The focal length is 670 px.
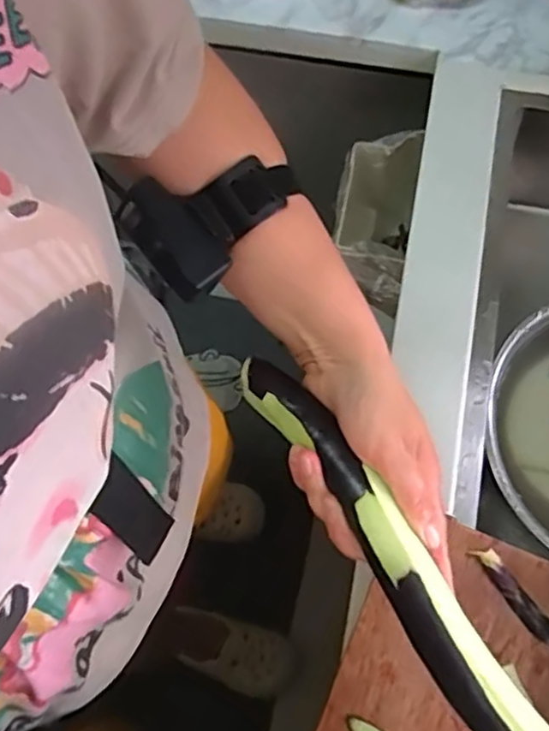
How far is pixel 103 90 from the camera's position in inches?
13.63

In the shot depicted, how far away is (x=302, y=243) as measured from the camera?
409 millimetres

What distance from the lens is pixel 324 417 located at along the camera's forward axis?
0.424 meters

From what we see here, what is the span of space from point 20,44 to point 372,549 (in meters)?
0.299

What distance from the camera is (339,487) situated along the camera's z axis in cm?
40.2

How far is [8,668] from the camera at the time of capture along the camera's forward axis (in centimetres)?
38.9

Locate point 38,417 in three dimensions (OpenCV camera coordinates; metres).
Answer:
(-0.088, 0.019, 0.270)

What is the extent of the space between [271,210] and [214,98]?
0.074 m

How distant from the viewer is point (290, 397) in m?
0.428

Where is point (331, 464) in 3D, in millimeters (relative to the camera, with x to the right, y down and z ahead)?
(38, 59, 407)

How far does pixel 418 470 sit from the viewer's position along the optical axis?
15.66 inches

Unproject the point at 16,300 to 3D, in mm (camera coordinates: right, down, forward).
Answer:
(-89, -24, 249)

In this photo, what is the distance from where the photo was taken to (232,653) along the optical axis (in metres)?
1.249

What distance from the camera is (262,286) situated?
414 millimetres

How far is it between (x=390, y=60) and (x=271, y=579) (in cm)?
110.5
